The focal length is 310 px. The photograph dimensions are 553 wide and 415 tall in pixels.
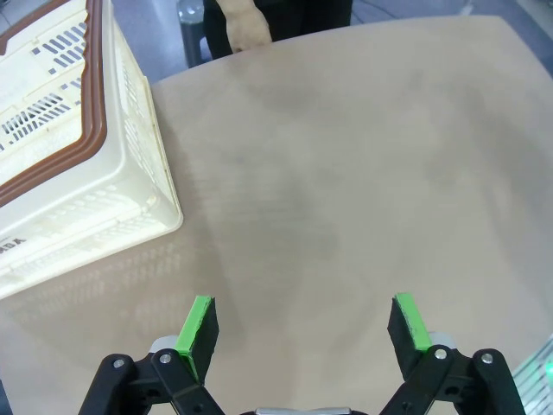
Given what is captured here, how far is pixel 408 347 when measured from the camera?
101mm

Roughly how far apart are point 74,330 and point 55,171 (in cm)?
26.3

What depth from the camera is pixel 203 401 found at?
75 mm

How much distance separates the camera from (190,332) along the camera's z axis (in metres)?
0.11

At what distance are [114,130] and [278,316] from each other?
9.86 inches

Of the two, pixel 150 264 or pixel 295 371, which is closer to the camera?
pixel 295 371

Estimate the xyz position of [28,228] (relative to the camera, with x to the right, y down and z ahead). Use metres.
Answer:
(-0.221, 0.014, 0.218)

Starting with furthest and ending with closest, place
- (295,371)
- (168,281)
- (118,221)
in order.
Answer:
(168,281)
(295,371)
(118,221)

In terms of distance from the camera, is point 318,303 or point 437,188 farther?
point 437,188

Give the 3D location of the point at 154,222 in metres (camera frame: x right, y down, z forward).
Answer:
(-0.129, 0.010, 0.317)

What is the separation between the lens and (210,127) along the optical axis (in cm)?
40.3

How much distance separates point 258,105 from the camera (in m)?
0.41

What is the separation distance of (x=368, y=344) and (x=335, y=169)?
21.3 centimetres

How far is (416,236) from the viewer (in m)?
0.36

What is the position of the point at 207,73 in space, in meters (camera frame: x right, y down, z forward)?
(-0.101, -0.208, 0.431)

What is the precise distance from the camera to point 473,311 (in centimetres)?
32.9

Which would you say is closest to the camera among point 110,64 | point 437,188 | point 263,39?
point 110,64

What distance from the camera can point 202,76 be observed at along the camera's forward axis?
1.410 ft

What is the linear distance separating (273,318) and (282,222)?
11.0 centimetres

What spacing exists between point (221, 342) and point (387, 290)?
7.80 inches

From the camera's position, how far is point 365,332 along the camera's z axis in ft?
1.07

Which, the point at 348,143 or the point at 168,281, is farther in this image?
the point at 348,143

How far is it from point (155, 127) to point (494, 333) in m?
0.53
